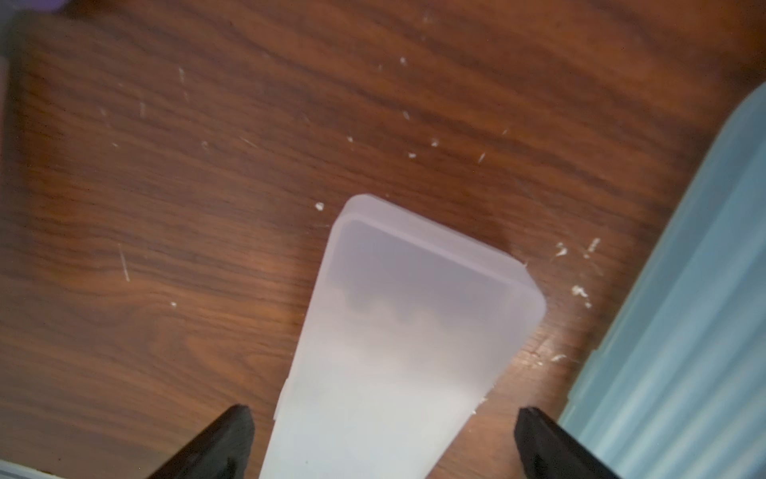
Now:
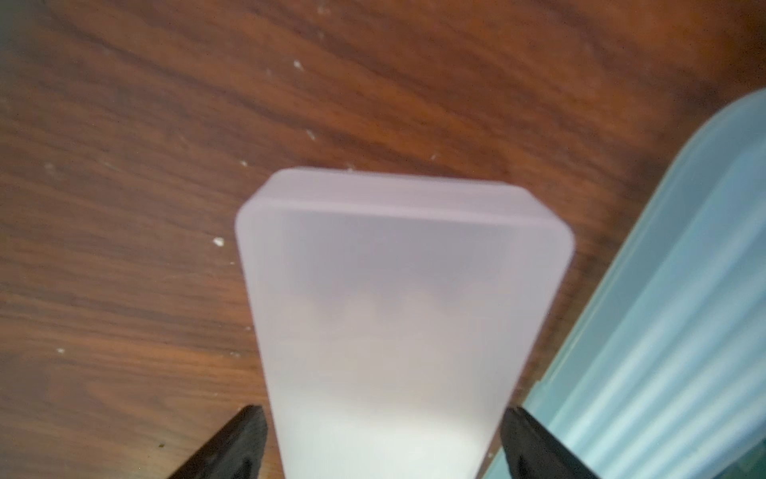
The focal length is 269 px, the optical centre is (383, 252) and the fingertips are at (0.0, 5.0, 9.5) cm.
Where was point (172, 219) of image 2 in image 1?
[286, 186]
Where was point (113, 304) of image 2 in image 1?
[225, 262]
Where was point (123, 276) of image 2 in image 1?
[238, 236]
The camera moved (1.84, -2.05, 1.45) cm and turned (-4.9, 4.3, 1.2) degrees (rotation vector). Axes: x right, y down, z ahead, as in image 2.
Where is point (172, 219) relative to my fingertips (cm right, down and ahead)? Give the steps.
Match in image 1: (286, 186)
Lens distortion: small
With the camera's turn undone = (286, 186) rotated by (4.9, -4.3, -1.2) degrees = (258, 161)
Disparity in x = 258 − 172 = 86 px
Pixels from centre = 258 − 383 = -125 px
Depth = (focal length × move right − pixels from centre × move ahead) ÷ disparity = (269 × 1.84 − (-125) × 1.45) ÷ 86 = (494.96 − (-181.25)) ÷ 86 = 676.21 ÷ 86 = 7.9 cm
Right of the camera = (x − centre x) × depth ÷ focal length = (172 − 383) × 7.9 ÷ 269 = -6.2 cm
Down from the camera = (y − centre y) × depth ÷ focal length = (219 − 252) × 7.9 ÷ 269 = -1.0 cm
Offset = (right, down, depth) − fingertips = (-6.2, -1.0, 7.9) − (0.0, 5.0, 9.5) = (-6.2, -6.0, -1.6) cm
Between the fingers? no
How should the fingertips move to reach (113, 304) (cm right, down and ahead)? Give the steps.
Match in image 1: (225, 262)
Lens distortion: small
With the camera's turn undone = (225, 262) rotated by (4.9, -4.3, -1.2) degrees = (197, 243)
Disparity in x = 197 − 113 = 84 px
Pixels from centre = 197 − 383 = -186 px
Depth = (focal length × move right − pixels from centre × move ahead) ÷ disparity = (269 × 1.84 − (-186) × 1.45) ÷ 84 = (494.96 − (-269.7)) ÷ 84 = 764.66 ÷ 84 = 9.1 cm
Right of the camera ≈ -9.2 cm
Down from the camera ≈ 1.6 cm
Offset = (right, down, depth) − fingertips = (-9.2, 1.6, 9.1) − (0.0, 5.0, 9.5) = (-9.2, -3.4, -0.4) cm
Between the fingers? no
